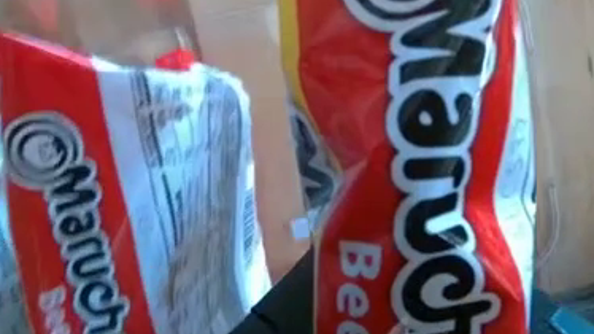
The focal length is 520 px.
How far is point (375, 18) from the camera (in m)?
0.057
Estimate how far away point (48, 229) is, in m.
0.114
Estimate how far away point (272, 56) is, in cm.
21.2
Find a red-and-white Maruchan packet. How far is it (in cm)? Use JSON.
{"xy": [127, 139], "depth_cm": 11.5}
